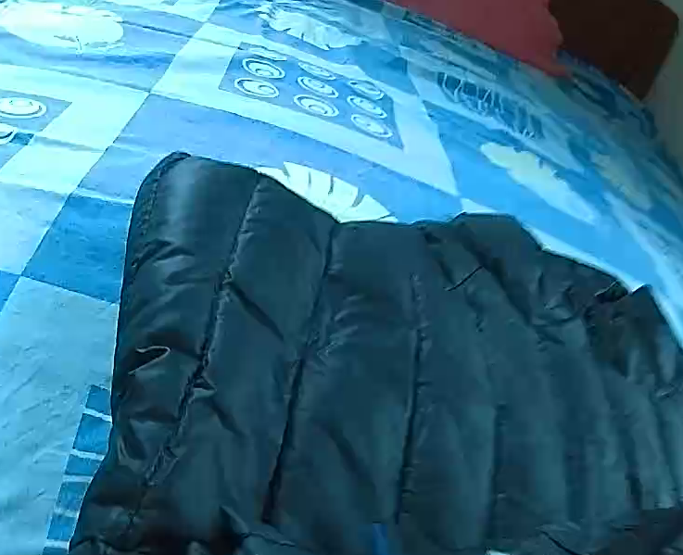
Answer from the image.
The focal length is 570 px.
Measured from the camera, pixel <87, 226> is 0.24 metres away.
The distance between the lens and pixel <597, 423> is 0.24 metres.
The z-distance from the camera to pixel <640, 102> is 1.56 metres.
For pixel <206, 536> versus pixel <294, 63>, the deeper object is pixel <294, 63>.
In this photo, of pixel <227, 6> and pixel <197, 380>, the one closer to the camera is pixel <197, 380>.
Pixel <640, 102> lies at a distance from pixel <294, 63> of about 1.47 metres.
